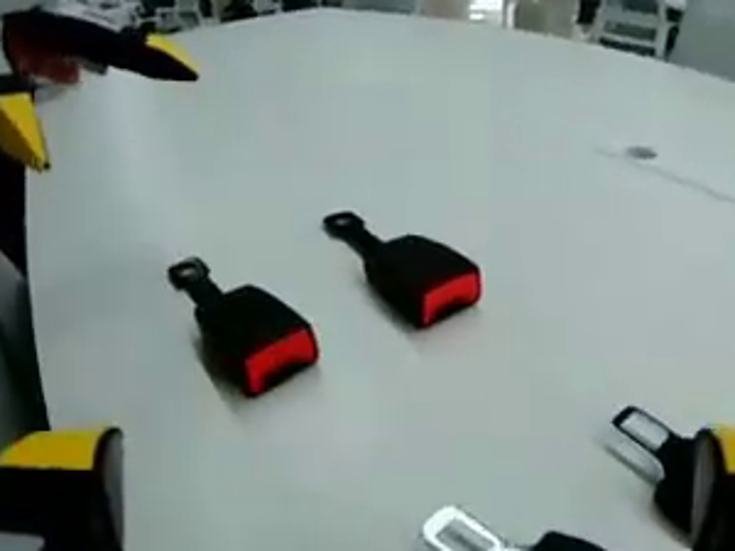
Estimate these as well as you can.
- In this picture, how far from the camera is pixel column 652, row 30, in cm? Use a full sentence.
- The range from the camera to pixel column 652, row 30 is 234.6 cm.
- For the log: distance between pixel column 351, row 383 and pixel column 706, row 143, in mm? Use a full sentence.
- Pixel column 351, row 383 and pixel column 706, row 143 sit about 562 mm from each other.
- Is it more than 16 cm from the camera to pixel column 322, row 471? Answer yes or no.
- Yes
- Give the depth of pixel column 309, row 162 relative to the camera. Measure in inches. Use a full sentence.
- Pixel column 309, row 162 is at a depth of 21.1 in.
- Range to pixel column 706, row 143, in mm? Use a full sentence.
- From where the picture was taken, pixel column 706, row 143 is about 547 mm away.
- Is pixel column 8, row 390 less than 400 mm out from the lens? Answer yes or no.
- Yes
